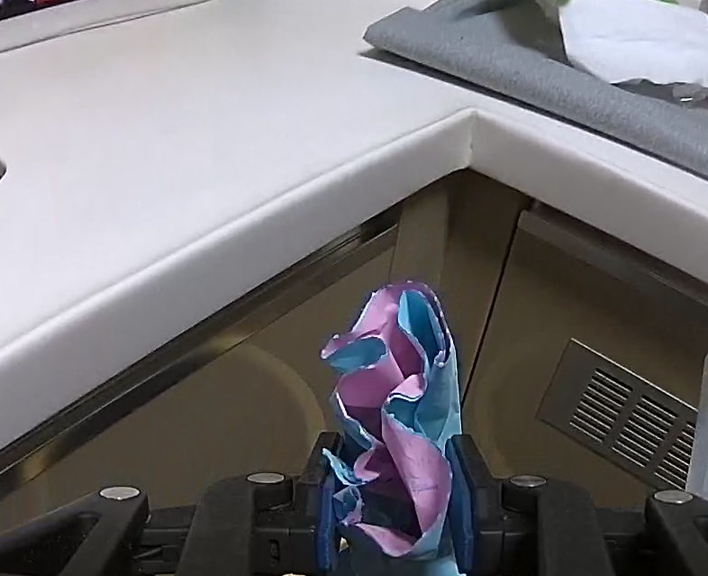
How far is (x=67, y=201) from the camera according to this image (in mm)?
272

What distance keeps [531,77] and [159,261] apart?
0.853 feet

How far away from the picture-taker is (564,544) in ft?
0.266

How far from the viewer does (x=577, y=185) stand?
14.26 inches

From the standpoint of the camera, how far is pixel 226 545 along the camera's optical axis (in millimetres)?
82

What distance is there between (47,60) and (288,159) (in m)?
0.218

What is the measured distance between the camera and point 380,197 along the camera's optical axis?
0.345 metres

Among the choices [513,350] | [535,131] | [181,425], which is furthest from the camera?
[513,350]

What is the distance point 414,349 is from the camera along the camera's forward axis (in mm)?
132

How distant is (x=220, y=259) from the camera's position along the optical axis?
0.874 ft

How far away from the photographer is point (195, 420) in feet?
1.053

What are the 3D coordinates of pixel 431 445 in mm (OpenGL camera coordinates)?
(15, -30, -126)

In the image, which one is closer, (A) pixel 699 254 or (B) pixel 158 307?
(B) pixel 158 307

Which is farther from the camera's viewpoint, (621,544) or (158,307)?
(158,307)

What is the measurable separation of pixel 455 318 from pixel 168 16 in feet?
1.072

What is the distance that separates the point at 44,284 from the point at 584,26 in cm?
39.5

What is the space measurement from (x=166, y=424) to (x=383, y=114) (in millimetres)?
203

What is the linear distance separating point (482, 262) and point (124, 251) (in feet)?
0.900

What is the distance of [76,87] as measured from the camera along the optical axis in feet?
1.213

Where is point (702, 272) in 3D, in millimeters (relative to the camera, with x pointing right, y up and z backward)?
(189, 8, -332)

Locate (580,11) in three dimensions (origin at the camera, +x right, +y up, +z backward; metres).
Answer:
(0.163, 0.202, -0.442)

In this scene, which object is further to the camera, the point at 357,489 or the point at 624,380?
the point at 624,380

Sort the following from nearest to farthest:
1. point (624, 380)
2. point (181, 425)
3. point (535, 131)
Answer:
point (181, 425), point (535, 131), point (624, 380)
